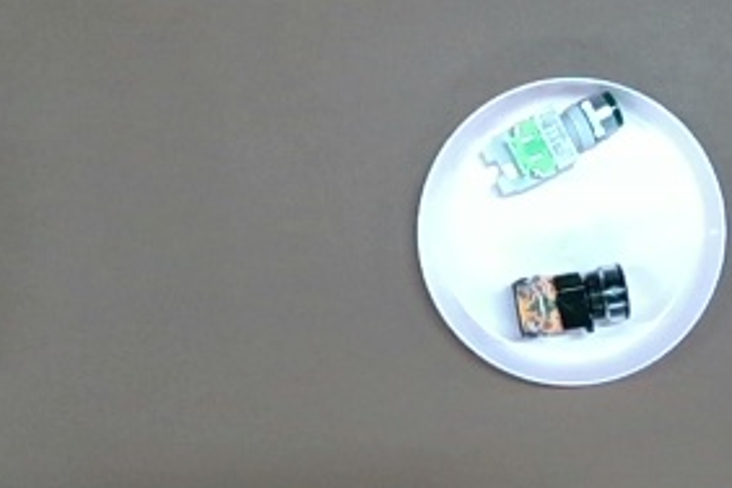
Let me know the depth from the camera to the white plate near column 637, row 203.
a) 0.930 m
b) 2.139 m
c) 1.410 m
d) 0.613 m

d) 0.613 m

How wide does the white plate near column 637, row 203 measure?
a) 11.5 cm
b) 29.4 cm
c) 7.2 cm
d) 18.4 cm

d) 18.4 cm

